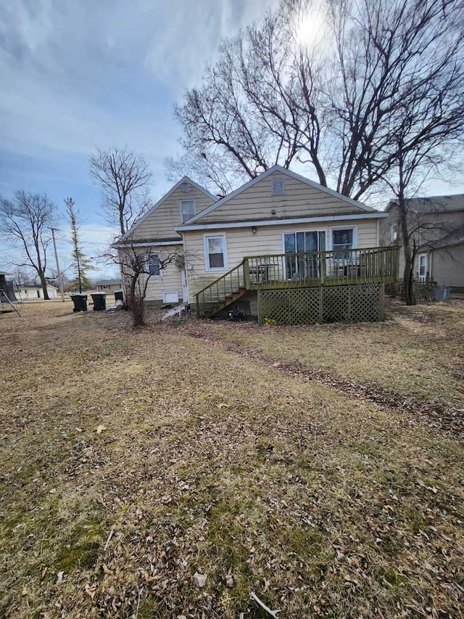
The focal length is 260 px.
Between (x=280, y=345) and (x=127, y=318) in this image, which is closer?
(x=280, y=345)

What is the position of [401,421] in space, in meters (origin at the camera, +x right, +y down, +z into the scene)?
(2.16, 1.43, 3.28)

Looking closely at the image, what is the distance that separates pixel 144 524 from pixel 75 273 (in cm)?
3844

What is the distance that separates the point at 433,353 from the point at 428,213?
58.4 feet

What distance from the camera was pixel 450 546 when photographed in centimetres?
176

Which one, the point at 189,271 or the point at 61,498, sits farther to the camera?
the point at 189,271

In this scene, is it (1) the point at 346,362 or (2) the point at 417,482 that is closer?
(2) the point at 417,482

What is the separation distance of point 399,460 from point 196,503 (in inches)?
79.5

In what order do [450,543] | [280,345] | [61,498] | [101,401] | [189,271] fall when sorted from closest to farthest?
[450,543] → [61,498] → [101,401] → [280,345] → [189,271]

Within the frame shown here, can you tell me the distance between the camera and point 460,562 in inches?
65.4

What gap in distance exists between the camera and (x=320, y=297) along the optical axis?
30.8ft

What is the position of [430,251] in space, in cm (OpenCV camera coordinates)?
(1518, -444, 1972)

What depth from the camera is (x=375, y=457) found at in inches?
104

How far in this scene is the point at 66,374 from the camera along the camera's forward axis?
5.25 m

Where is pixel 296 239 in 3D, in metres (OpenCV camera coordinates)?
(2.77, -3.00, 11.10)

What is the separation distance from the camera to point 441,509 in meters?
2.04

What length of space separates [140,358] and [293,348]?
3.79 metres

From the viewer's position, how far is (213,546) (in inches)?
71.3

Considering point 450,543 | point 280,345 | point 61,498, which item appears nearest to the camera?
point 450,543

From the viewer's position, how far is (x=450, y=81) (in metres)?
12.9

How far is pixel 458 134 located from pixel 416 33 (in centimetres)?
576

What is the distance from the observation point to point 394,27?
13781 millimetres

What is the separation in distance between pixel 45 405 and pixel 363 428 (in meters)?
4.56
